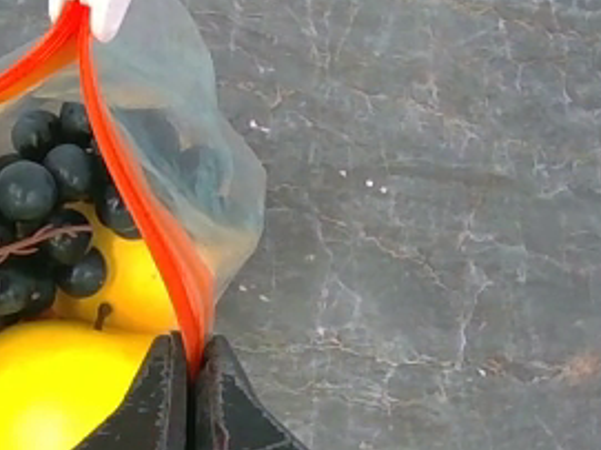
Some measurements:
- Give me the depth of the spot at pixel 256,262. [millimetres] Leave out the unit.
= 392
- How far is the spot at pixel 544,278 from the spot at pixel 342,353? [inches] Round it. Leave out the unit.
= 4
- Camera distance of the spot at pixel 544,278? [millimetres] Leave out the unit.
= 427
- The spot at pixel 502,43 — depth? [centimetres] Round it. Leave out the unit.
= 44
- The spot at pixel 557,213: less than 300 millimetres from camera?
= No.
